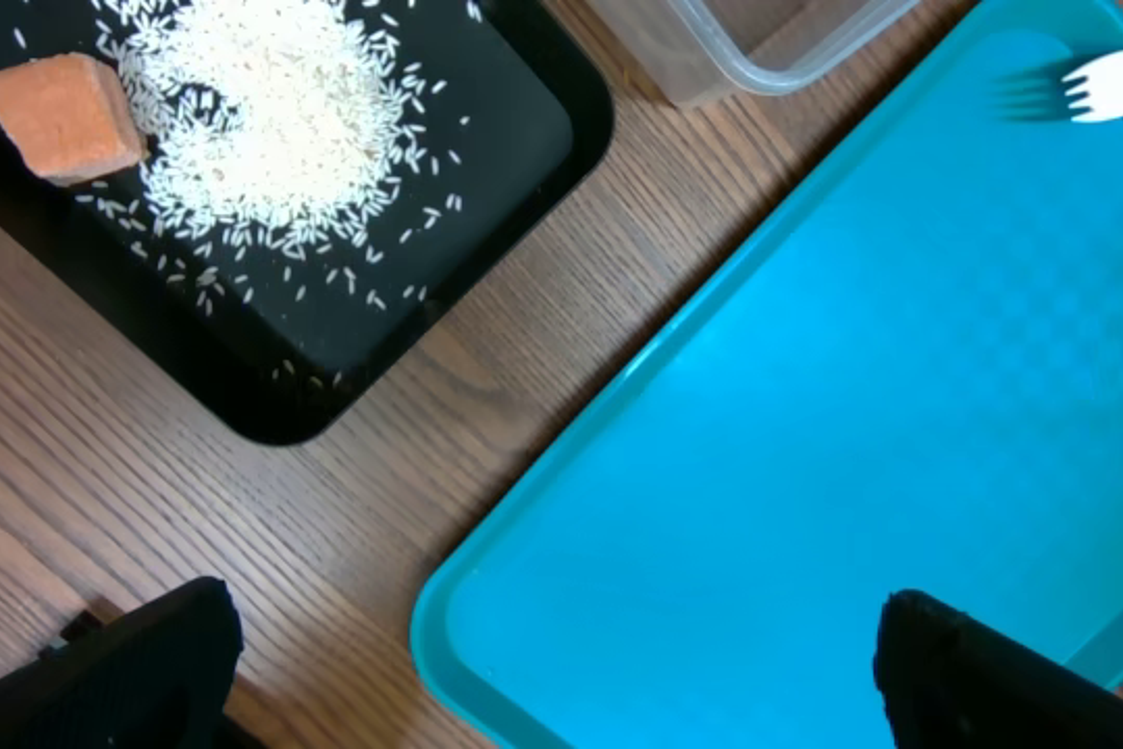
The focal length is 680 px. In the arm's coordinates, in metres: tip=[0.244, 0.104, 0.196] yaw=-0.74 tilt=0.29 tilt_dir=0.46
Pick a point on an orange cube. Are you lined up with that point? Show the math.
Orange cube: pixel (55, 96)
Going straight down, the gripper lands at: (507, 367)
Error right in the image ≈ -0.157 m
Error up in the image ≈ 0.102 m
Image right, in the arm's axes = (cos(yaw), sin(yaw)) = (cos(-0.74), sin(-0.74)) = (0.738, -0.674)
Image up, in the arm's axes = (-sin(yaw), cos(yaw)) = (0.674, 0.738)
Move = error right × image right + error up × image up = -0.157 × (0.738, -0.674) + 0.102 × (0.674, 0.738) = (-0.047, 0.181) m
Goal = tip + move = (0.244, 0.104) + (-0.047, 0.181) = (0.197, 0.285) m
Length of the move = √((-0.047)² + 0.181²) = 0.187 m
Lined up (within 0.02 m)? 0.187 ≥ 0.02, so no
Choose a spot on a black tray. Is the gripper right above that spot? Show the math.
Black tray: pixel (527, 86)
Going straight down, the gripper lands at: (507, 367)
Error right in the image ≈ 0.009 m
Error up in the image ≈ 0.115 m
Image right, in the arm's axes = (cos(yaw), sin(yaw)) = (cos(-0.74), sin(-0.74)) = (0.738, -0.674)
Image up, in the arm's axes = (-sin(yaw), cos(yaw)) = (0.674, 0.738)
Move = error right × image right + error up × image up = 0.009 × (0.738, -0.674) + 0.115 × (0.674, 0.738) = (0.084, 0.079) m
Goal = tip + move = (0.244, 0.104) + (0.084, 0.079) = (0.328, 0.183) m
Length of the move = √(0.084² + 0.079²) = 0.115 m
Lined up (within 0.02 m)? 0.115 ≥ 0.02, so no
